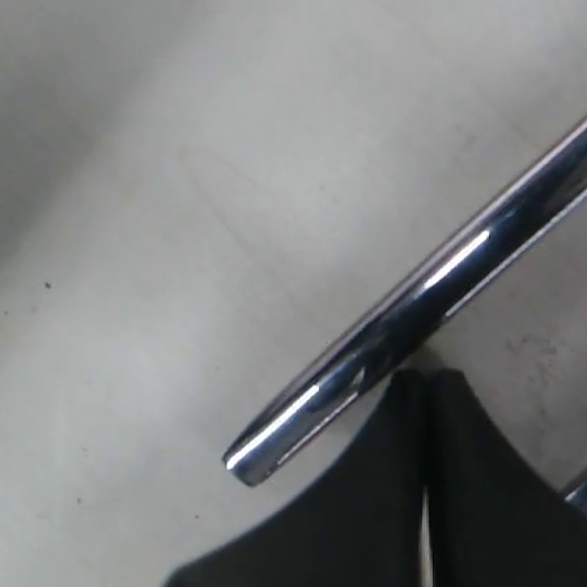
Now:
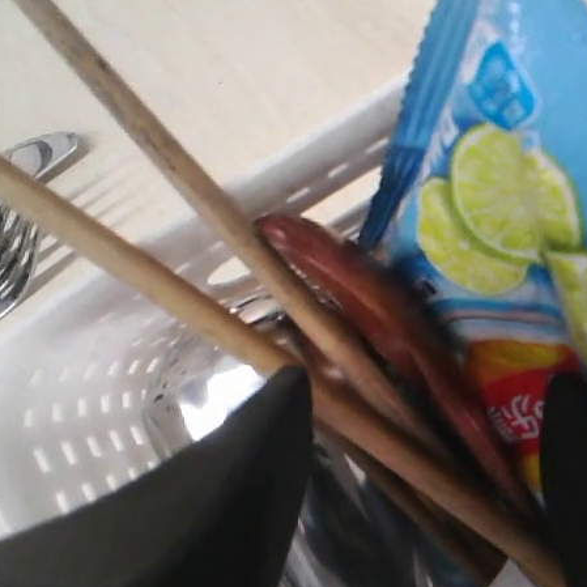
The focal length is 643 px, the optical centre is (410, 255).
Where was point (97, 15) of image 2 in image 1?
out of view
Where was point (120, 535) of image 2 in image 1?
on the gripper
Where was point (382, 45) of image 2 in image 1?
out of view
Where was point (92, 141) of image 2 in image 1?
out of view
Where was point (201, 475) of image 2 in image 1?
on the gripper
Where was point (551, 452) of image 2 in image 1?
on the gripper
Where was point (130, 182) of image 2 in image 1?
out of view
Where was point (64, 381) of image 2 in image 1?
out of view
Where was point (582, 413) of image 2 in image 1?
on the gripper
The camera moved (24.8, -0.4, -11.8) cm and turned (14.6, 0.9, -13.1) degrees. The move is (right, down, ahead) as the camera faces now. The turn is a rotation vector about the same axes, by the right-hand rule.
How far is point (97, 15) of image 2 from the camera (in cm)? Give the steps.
In image 1: out of view, so can't triangulate
Depth ~ 21.8 cm
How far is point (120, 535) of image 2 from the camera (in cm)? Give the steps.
In image 1: it moves with the camera, so can't triangulate
Depth ~ 6.3 cm
